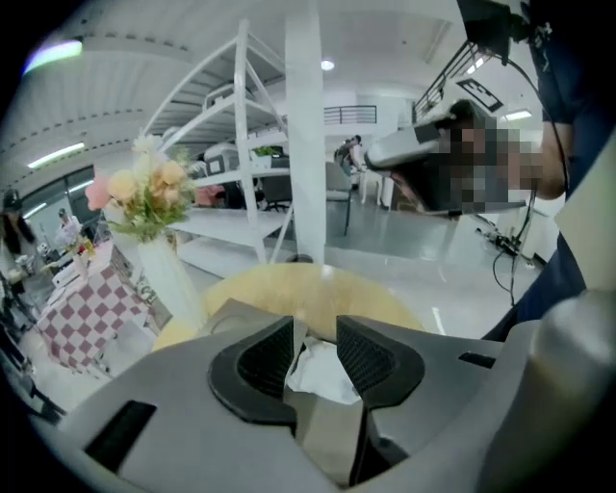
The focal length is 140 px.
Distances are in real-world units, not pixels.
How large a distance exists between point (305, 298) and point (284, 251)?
1.356 m

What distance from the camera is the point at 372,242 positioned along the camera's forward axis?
1540mm

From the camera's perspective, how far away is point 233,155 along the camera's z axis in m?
0.978

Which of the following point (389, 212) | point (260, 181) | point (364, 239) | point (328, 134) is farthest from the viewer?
point (328, 134)

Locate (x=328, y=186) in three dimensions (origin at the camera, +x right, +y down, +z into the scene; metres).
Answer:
(0.170, -0.596, 1.413)

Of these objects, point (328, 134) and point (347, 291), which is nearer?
point (347, 291)

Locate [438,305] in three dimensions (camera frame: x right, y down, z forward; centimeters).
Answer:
(91.9, 44.3, 81.5)

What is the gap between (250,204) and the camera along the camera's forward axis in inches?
31.42

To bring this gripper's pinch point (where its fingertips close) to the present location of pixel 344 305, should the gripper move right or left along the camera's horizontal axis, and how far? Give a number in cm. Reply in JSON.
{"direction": "right", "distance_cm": 7.0}

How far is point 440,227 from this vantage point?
1826 mm

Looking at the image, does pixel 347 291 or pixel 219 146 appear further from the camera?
pixel 219 146

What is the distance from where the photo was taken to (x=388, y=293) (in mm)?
354

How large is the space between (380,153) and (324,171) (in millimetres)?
1207

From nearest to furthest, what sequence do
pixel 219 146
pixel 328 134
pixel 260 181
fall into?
pixel 219 146 → pixel 260 181 → pixel 328 134

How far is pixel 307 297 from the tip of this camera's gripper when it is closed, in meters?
0.266

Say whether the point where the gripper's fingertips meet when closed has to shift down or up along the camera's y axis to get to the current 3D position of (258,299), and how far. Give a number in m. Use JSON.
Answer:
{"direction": "down", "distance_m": 0.091}

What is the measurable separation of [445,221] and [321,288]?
2.891m

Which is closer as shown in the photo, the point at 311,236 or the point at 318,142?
the point at 318,142

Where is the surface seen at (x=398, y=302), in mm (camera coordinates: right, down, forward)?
(221, 147, 324)

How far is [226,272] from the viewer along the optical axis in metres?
1.381

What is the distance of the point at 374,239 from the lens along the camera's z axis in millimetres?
1595

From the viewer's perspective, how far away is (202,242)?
2026mm

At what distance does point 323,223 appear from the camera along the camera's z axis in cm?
139.2

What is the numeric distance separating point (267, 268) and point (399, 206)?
2.874 meters

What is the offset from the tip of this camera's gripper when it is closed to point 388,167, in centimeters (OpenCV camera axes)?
(7.1, -13.4, 2.0)

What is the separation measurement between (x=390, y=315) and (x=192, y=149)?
7.285 ft

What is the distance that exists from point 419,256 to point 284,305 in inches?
58.18
